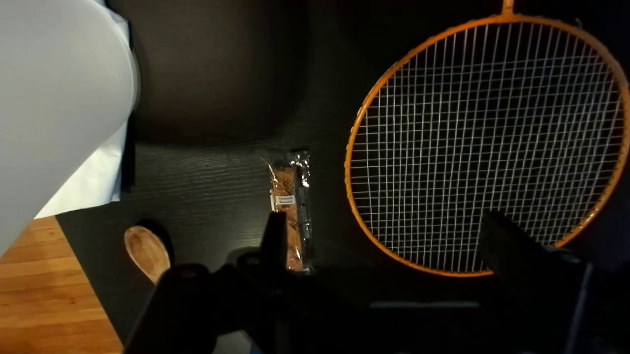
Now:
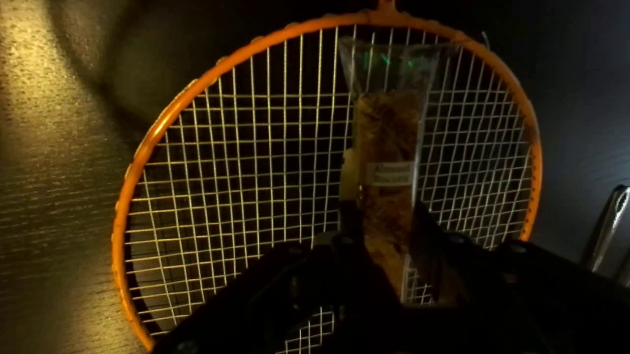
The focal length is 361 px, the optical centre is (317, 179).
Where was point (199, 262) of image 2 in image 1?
[387, 165]
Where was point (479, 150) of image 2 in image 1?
[576, 98]
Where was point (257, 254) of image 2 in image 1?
[419, 163]
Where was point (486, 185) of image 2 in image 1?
[582, 123]
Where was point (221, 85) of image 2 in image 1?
[409, 63]
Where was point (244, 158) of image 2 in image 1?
[417, 104]
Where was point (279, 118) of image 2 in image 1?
[439, 80]
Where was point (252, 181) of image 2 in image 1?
[420, 118]
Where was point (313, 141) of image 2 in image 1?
[458, 93]
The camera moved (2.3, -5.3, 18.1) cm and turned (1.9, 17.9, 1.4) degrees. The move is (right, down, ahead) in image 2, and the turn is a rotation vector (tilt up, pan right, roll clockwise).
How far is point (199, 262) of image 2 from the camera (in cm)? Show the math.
Match in image 1: (387, 165)
Lens distortion: small
With the camera's turn undone = (387, 165) rotated by (-1.9, -17.9, -1.4) degrees = (273, 177)
Disparity in y = 177 - 262 = -85 px
Pixels from centre = 177 - 179 = -2 px
Depth = (focal length × move down - pixels from centre × move ahead) / disparity = (361 × (-5.3) - (-2) × 18.1) / (-85) = (-1913.3 - (-36.2)) / (-85) = -1877.1 / (-85) = 22.1 cm
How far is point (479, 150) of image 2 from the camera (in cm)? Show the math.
Match in image 1: (576, 98)
Lens distortion: small
With the camera's turn undone = (576, 98) rotated by (-1.9, -17.9, -1.4) degrees = (430, 117)
Disparity in x = 430 - 479 = -49 px
Pixels from centre = 430 - 317 = 113 px
Depth = (focal length × move right - pixels from centre × move ahead) / disparity = (361 × 2.3 - 113 × 18.1) / (-49) = (830.3 - 2045.3) / (-49) = -1215 / (-49) = 24.8 cm
